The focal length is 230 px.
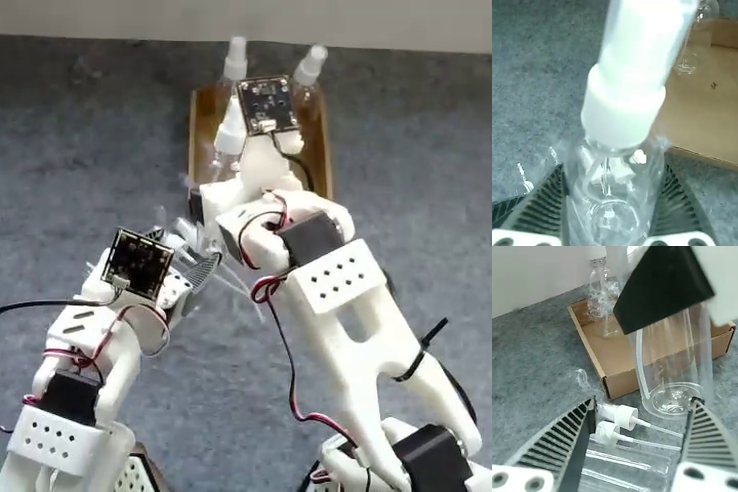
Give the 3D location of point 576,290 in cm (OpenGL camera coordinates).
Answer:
(-7.1, 14.6, -42.9)

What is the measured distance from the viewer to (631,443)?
0.740 ft

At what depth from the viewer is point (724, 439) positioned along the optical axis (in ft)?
0.290

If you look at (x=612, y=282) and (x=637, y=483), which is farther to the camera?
(x=612, y=282)

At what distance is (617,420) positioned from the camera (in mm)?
225

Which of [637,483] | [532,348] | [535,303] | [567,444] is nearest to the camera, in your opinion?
[567,444]

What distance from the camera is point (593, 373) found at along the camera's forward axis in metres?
0.290

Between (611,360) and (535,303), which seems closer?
(611,360)

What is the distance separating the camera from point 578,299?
0.410 metres

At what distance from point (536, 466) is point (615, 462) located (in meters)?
0.147

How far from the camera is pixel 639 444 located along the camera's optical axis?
0.224m

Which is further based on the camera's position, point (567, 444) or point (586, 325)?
point (586, 325)

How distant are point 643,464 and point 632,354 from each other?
0.137 m

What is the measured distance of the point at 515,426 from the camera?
25.6cm

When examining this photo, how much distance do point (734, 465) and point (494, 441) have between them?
0.802 feet

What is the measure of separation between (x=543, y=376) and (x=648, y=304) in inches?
9.71

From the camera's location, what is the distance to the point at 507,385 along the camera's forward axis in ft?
0.977

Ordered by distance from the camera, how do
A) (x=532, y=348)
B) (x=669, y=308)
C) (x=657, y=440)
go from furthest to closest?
(x=532, y=348)
(x=657, y=440)
(x=669, y=308)

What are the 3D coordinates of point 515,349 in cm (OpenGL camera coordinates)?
(-15.1, 2.9, -34.3)

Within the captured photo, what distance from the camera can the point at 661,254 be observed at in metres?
0.064

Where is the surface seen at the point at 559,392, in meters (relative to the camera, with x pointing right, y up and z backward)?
(-0.067, -0.028, -0.279)

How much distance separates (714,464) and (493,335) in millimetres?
390
